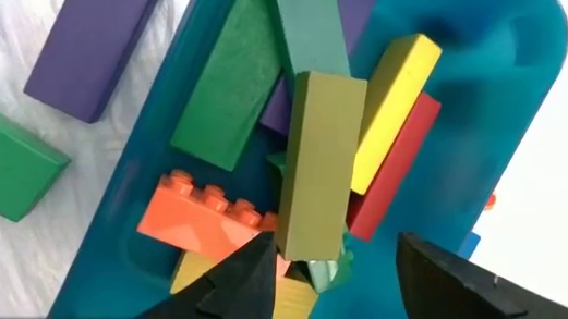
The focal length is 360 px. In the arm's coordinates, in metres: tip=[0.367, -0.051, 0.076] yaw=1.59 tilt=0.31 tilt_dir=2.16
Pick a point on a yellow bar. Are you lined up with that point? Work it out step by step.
Yellow bar: at (394, 97)
Where the gripper would land: (306, 224)
Gap right in the picture ≈ 0.046 m
Gap up in the picture ≈ 0.050 m
Picture right, in the arm's axes = (cos(yaw), sin(yaw)) = (cos(1.59), sin(1.59)) = (-0.019, 1.000)
Picture up, in the arm's axes = (-sin(yaw), cos(yaw)) = (-1.000, -0.019)
Move = gap right × picture right + gap up × picture up = 0.046 × (-0.019, 1.000) + 0.050 × (-1.000, -0.019) = (-0.051, 0.045) m
Target = tip + move = (0.367, -0.051) + (-0.051, 0.045) = (0.316, -0.006) m
Length of the move = √((-0.051)² + 0.045²) = 0.068 m
Lined up (within 0.02 m)? 0.068 ≥ 0.02, so no
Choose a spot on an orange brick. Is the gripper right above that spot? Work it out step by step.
Orange brick: at (204, 212)
Where the gripper would land: (306, 224)
Gap right in the picture ≈ -0.039 m
Gap up in the picture ≈ 0.005 m
Picture right, in the arm's axes = (cos(yaw), sin(yaw)) = (cos(1.59), sin(1.59)) = (-0.019, 1.000)
Picture up, in the arm's axes = (-sin(yaw), cos(yaw)) = (-1.000, -0.019)
Move = gap right × picture right + gap up × picture up = -0.039 × (-0.019, 1.000) + 0.005 × (-1.000, -0.019) = (-0.004, -0.039) m
Target = tip + move = (0.367, -0.051) + (-0.004, -0.039) = (0.363, -0.090) m
Length of the move = √((-0.004)² + (-0.039)²) = 0.039 m
Lined up (within 0.02 m)? 0.039 ≥ 0.02, so no
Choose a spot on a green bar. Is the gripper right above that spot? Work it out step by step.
Green bar: at (232, 97)
Where the gripper would land: (306, 224)
Gap right in the picture ≈ -0.025 m
Gap up in the picture ≈ 0.049 m
Picture right, in the arm's axes = (cos(yaw), sin(yaw)) = (cos(1.59), sin(1.59)) = (-0.019, 1.000)
Picture up, in the arm's axes = (-sin(yaw), cos(yaw)) = (-1.000, -0.019)
Move = gap right × picture right + gap up × picture up = -0.025 × (-0.019, 1.000) + 0.049 × (-1.000, -0.019) = (-0.049, -0.026) m
Target = tip + move = (0.367, -0.051) + (-0.049, -0.026) = (0.318, -0.077) m
Length of the move = √((-0.049)² + (-0.026)²) = 0.055 m
Lined up (within 0.02 m)? 0.055 ≥ 0.02, so no
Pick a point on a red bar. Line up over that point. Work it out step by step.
Red bar: at (397, 170)
Where the gripper would land: (306, 224)
Gap right in the picture ≈ 0.051 m
Gap up in the picture ≈ 0.017 m
Picture right, in the arm's axes = (cos(yaw), sin(yaw)) = (cos(1.59), sin(1.59)) = (-0.019, 1.000)
Picture up, in the arm's axes = (-sin(yaw), cos(yaw)) = (-1.000, -0.019)
Move = gap right × picture right + gap up × picture up = 0.051 × (-0.019, 1.000) + 0.017 × (-1.000, -0.019) = (-0.018, 0.051) m
Target = tip + move = (0.367, -0.051) + (-0.018, 0.051) = (0.349, 0.000) m
Length of the move = √((-0.018)² + 0.051²) = 0.054 m
Lined up already (within 0.02 m)? 0.054 ≥ 0.02, so no
